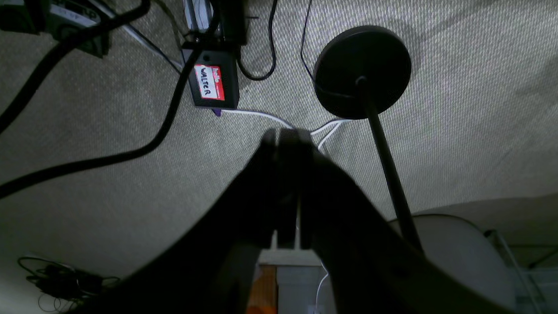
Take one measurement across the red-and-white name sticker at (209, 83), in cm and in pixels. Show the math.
Actual size ≈ 6.7 cm
Opposite edges: (206, 65), (212, 99)
Apparent size = sqrt((212 - 206)^2 + (99 - 65)^2) = 35 px
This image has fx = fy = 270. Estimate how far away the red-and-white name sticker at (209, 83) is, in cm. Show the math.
Distance = focal length * actual size / apparent size = 270 * 6.7 / 35 = 51.7 cm
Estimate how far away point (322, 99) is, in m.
0.644
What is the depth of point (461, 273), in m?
0.971
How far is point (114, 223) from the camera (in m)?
1.124
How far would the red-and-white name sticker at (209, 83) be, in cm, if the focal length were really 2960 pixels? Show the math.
Distance = focal length * actual size / apparent size = 2960 * 6.7 / 35 = 566.6 cm
